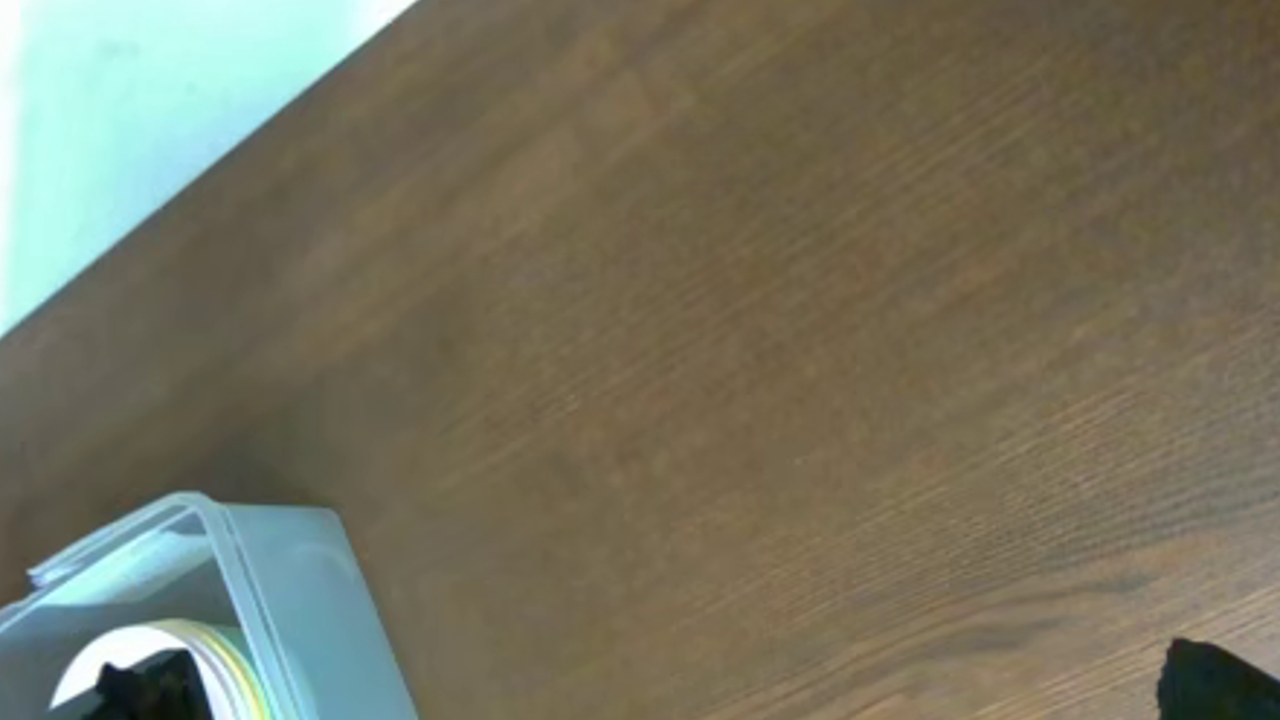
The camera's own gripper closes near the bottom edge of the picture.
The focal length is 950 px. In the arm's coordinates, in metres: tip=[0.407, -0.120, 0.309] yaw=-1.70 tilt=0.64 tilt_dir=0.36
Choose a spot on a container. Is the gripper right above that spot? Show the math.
Container: at (248, 567)
Where the gripper would land: (917, 533)
Error right in the picture ≈ -0.269 m
Error up in the picture ≈ -0.016 m
Picture right, in the arm's axes = (cos(yaw), sin(yaw)) = (cos(-1.70), sin(-1.70)) = (-0.129, -0.992)
Picture up, in the arm's axes = (-sin(yaw), cos(yaw)) = (0.992, -0.129)
Move = error right × picture right + error up × picture up = -0.269 × (-0.129, -0.992) + (-0.016) × (0.992, -0.129) = (0.019, 0.269) m
Target = tip + move = (0.407, -0.120) + (0.019, 0.269) = (0.426, 0.149) m
Length of the move = √(0.019² + 0.269²) = 0.270 m
Lined up (within 0.02 m)? 0.270 ≥ 0.02, so no
